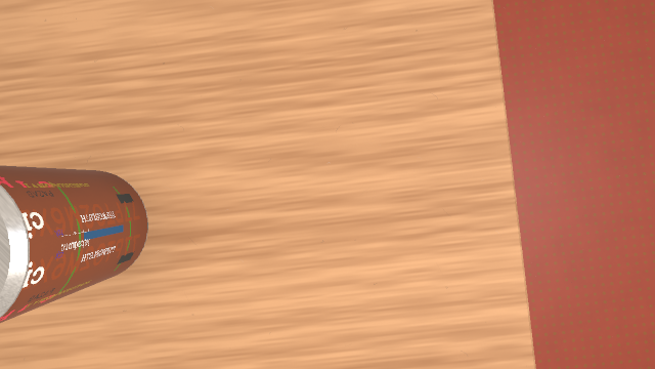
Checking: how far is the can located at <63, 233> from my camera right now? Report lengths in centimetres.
About 18.5 cm
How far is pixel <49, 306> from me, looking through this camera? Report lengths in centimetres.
About 27.2 cm
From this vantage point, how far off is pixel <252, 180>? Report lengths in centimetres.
About 26.7 cm
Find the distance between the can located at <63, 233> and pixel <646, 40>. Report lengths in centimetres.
About 119.7 cm
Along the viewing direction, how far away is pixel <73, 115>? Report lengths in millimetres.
About 271 mm
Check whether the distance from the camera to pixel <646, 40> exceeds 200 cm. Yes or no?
No
